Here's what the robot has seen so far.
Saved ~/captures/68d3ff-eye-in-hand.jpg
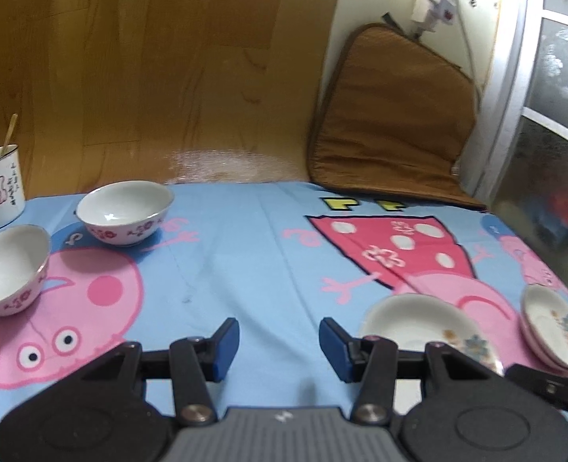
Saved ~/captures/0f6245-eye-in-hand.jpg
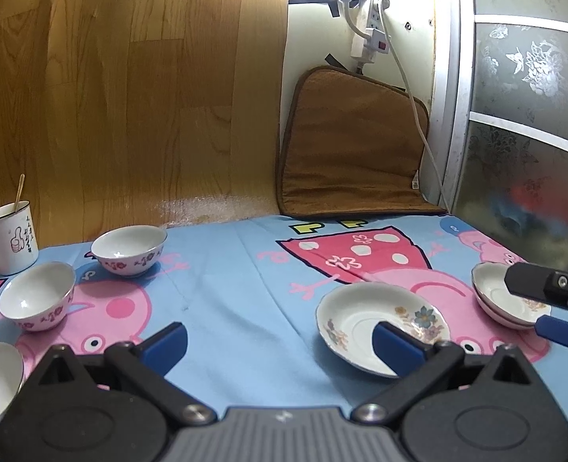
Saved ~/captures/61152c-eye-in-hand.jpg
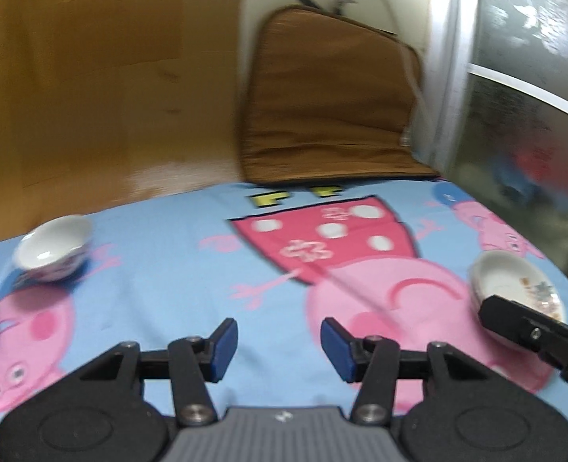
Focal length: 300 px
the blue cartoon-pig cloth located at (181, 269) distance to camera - 0.26 metres.
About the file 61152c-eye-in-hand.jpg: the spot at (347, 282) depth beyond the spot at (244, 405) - 0.10 metres.
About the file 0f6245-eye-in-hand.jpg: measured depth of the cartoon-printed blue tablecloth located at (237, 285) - 0.30 metres.
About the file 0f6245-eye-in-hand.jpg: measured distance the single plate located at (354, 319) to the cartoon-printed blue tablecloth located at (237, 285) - 0.12 metres.
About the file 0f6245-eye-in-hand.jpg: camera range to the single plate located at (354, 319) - 0.25 metres.
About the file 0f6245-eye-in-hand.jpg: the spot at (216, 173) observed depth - 0.51 metres.
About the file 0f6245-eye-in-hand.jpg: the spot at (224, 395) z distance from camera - 0.18 metres.
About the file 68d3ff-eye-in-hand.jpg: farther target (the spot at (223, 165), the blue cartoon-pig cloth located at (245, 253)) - The spot at (223, 165).
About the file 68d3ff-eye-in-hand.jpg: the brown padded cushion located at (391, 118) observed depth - 0.47 metres.
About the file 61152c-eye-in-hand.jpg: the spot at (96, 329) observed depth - 0.19 metres.
